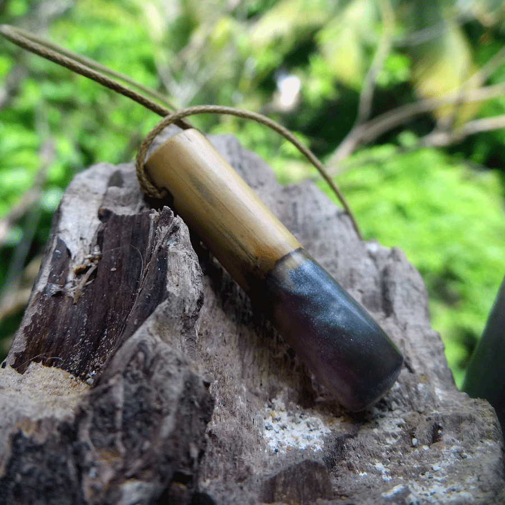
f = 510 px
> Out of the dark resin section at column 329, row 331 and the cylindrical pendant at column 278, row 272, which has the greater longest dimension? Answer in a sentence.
It's the cylindrical pendant.
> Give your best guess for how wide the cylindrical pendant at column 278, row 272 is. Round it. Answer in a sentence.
I'd say 1 cm.
